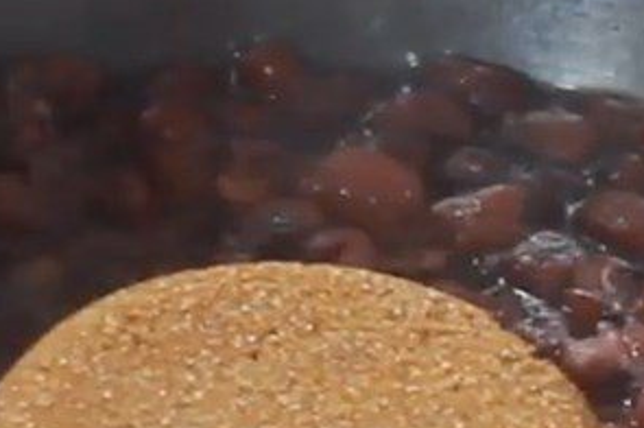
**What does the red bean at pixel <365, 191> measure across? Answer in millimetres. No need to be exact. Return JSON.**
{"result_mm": 9}

